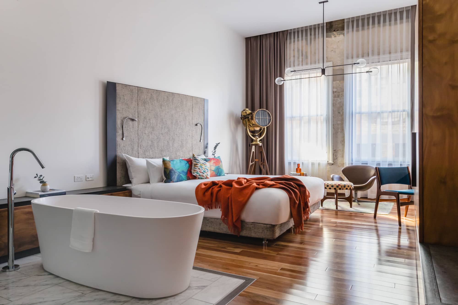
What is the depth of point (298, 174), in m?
5.613
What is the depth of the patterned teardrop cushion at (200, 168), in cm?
443.0
